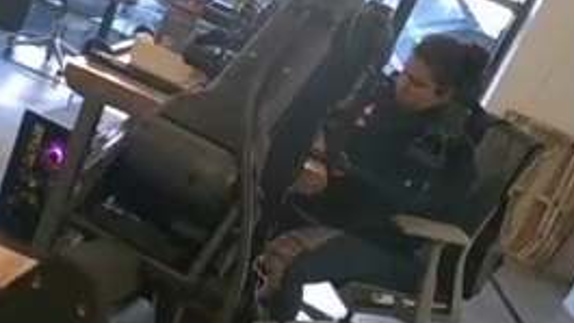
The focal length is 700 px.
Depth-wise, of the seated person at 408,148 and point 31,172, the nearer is the seated person at 408,148.
